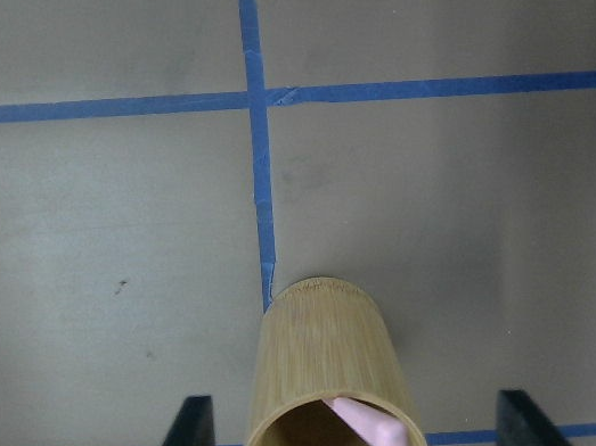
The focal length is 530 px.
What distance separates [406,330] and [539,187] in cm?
12.3

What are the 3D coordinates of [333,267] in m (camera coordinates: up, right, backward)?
(-0.028, 0.022, -0.332)

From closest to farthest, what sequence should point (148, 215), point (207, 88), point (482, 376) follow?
point (207, 88)
point (148, 215)
point (482, 376)

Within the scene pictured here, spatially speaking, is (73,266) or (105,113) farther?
(73,266)

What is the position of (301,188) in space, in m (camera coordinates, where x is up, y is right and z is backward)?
(0.021, 0.002, -0.318)

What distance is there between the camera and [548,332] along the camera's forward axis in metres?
0.342

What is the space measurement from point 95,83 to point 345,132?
146mm

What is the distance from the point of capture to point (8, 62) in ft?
0.989

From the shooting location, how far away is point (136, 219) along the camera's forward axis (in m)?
0.326

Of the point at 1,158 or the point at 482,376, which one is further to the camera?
the point at 482,376

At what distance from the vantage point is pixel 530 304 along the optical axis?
0.336 m

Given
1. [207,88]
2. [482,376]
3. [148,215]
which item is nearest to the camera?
[207,88]

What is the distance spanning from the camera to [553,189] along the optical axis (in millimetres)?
315

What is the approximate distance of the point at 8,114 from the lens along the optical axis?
1.016 ft

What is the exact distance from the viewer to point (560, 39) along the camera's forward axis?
0.292 metres

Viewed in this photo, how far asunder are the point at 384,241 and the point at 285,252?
62mm

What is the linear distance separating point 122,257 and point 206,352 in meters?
0.082

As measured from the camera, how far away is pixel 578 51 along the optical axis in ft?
0.962

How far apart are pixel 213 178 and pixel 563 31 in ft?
0.717

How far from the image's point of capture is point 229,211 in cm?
32.3

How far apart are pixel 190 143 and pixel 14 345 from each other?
0.180m

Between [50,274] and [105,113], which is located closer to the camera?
[105,113]

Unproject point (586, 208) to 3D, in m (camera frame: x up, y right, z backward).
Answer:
(0.009, 0.178, -0.318)
